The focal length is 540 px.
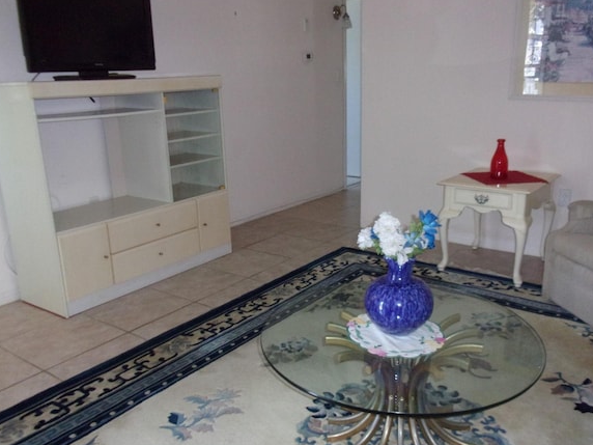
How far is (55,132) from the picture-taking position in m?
3.38

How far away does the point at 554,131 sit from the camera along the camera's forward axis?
352cm

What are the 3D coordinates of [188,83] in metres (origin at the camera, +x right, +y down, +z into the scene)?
(-0.70, -0.90, 3.48)

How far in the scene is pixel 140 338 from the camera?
2.79m

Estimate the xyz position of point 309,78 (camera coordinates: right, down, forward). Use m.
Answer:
(0.13, -1.45, 5.40)

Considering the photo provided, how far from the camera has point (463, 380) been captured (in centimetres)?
167

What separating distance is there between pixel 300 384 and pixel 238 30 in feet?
11.9

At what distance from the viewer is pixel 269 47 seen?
16.0 ft

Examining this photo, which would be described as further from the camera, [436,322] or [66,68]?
[66,68]

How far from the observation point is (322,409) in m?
2.16

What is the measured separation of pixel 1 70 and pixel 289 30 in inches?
107

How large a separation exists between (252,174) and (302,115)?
908 millimetres

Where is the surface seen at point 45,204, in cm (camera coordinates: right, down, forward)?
(-134, -9, 290)

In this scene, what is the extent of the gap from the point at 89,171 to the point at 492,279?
107 inches

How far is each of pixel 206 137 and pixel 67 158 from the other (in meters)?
0.93

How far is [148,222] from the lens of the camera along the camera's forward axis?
3.40 m

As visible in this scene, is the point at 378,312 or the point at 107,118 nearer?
the point at 378,312

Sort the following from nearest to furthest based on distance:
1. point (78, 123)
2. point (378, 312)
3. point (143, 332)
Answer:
point (378, 312)
point (143, 332)
point (78, 123)

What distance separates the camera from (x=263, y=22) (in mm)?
4795

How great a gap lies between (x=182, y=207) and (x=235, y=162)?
48.8 inches

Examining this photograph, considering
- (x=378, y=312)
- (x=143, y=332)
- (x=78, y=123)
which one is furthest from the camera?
(x=78, y=123)

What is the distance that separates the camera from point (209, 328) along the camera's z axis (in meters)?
2.86

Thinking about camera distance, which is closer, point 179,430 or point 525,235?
point 179,430
